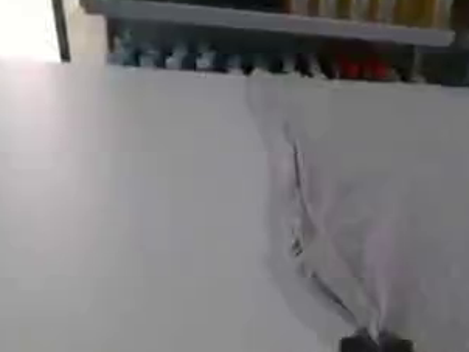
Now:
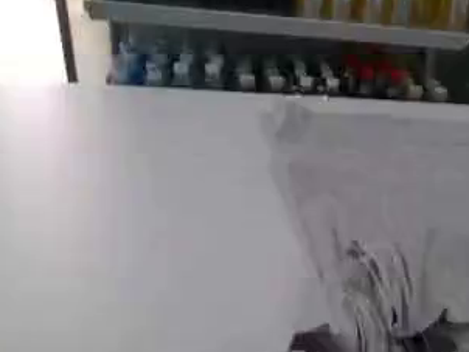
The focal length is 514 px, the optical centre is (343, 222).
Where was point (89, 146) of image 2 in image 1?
[72, 115]
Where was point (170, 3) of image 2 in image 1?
out of view
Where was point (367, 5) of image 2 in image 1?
[353, 3]
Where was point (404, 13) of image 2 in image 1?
[389, 11]
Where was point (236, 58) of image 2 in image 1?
[227, 53]
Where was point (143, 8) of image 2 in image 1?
[137, 4]
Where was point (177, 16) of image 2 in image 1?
[169, 11]
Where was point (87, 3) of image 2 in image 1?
out of view
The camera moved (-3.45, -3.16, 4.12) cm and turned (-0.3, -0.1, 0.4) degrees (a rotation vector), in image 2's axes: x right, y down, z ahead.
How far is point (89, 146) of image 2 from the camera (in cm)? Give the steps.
Same point in image 1: (72, 115)
Lens distortion: small
Without the rotation = (72, 115) rotated by (0.3, 0.1, -0.4) degrees = (72, 114)
Disparity in y = 114 - 146 = -32 px
Pixels from centre = 114 - 222 = -108 px
Depth = (focal length * move down - pixels from centre * move ahead) / disparity = (514 * (-3.16) - (-108) * 4.12) / (-32) = (-1624.24 - (-444.96)) / (-32) = -1179.28 / (-32) = 36.9 cm
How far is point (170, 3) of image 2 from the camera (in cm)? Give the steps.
Same point in image 1: out of view, so can't triangulate
Estimated depth: about 109.8 cm
